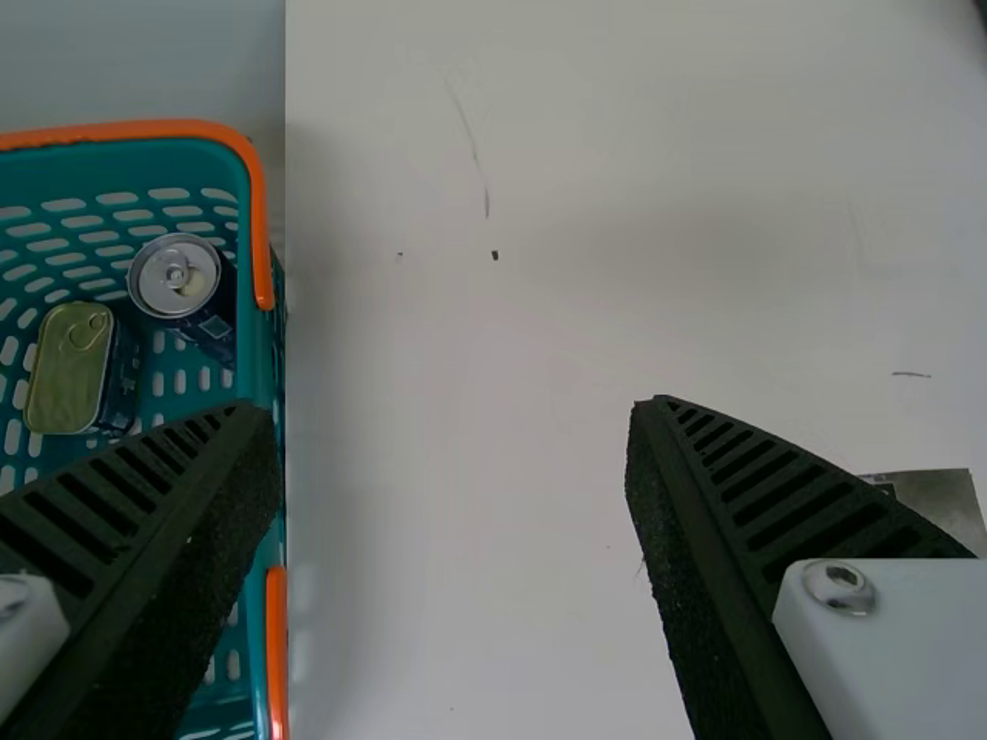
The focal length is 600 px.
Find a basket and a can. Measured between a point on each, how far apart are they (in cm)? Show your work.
Basket: at (87, 191), depth ≈ 37.3 cm
Can: at (179, 278), depth ≈ 34.9 cm
Difference across the image ≈ 9.2 cm
Depth difference = 37.3 − 34.9 = 2.4 cm
Distance = √(difference across the image² + depth difference²) = √(9.2² + 2.4²) = 9.5 cm
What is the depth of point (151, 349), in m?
0.495
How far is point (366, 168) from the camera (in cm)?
38.4
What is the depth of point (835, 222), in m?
0.378
